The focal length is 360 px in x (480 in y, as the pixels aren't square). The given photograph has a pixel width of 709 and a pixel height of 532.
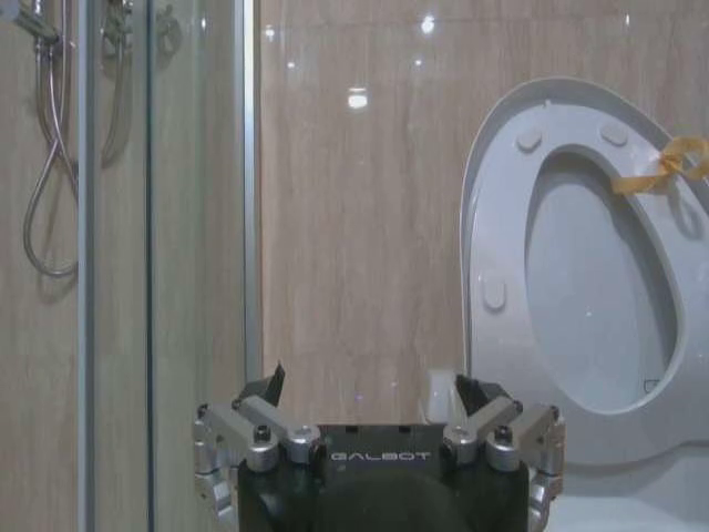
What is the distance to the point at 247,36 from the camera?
809 millimetres

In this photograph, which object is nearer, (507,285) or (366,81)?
(507,285)

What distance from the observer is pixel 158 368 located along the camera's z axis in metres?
0.521

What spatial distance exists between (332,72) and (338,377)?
549mm

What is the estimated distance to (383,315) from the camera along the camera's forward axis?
2.717 ft

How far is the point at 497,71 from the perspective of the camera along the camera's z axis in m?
0.852

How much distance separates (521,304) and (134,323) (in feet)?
1.667

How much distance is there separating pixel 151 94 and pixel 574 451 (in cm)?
64.4

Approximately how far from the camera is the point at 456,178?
845 millimetres

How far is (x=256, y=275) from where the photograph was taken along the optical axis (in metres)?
0.824

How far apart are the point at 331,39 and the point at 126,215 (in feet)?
2.030

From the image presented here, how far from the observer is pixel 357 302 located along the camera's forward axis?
0.834 meters

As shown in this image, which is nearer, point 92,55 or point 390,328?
point 92,55

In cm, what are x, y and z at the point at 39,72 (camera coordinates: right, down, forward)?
(-78.0, -36.7, 88.4)

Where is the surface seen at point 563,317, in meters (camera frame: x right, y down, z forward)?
(0.319, 0.053, 0.551)

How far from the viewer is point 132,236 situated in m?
0.453

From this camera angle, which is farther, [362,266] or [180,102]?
[362,266]

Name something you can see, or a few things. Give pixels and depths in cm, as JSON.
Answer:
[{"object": "lid", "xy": [499, 222], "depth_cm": 53.4}]
